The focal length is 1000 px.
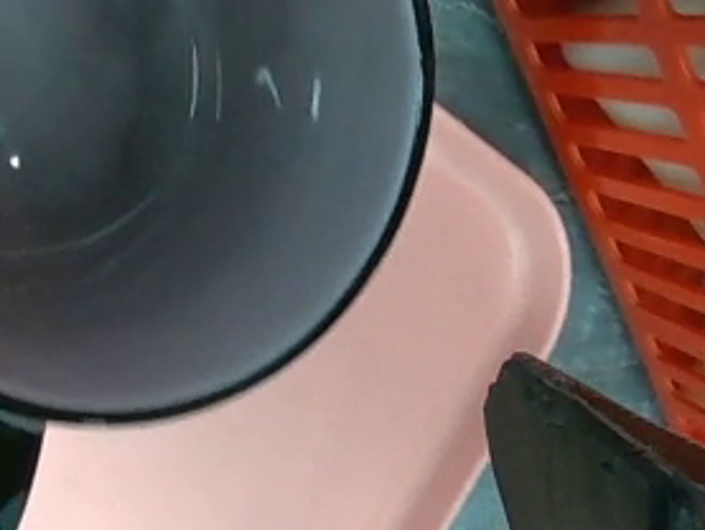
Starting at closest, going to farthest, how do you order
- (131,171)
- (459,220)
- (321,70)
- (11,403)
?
(11,403), (321,70), (131,171), (459,220)

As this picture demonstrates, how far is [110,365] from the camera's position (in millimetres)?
144

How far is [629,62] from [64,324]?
0.129 meters

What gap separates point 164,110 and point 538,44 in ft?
0.314

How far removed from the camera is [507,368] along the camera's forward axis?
0.487ft

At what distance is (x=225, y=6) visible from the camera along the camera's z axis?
16.9 centimetres

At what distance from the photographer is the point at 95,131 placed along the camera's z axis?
0.623 ft

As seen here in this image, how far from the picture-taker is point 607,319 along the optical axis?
0.297 metres

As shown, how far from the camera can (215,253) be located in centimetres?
16.6

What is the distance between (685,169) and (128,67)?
0.122m

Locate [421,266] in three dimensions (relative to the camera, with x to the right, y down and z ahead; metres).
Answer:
(0.017, 0.000, 0.260)

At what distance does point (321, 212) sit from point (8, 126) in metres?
0.072

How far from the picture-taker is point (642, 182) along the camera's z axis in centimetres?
23.8

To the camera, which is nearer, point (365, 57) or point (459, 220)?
point (365, 57)

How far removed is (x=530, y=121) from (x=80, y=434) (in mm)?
140

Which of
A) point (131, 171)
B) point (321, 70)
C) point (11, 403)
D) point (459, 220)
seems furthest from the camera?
point (459, 220)

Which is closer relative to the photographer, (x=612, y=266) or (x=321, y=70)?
(x=321, y=70)

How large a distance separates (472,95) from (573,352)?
0.083 m

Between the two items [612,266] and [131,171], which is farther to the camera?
[612,266]

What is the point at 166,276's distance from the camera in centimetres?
17.0

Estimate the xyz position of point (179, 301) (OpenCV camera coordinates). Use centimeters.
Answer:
(-2.8, 0.6, 16.1)

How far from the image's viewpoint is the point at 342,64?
0.148 m

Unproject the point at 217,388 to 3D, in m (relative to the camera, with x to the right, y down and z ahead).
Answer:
(-0.019, 0.017, 0.137)
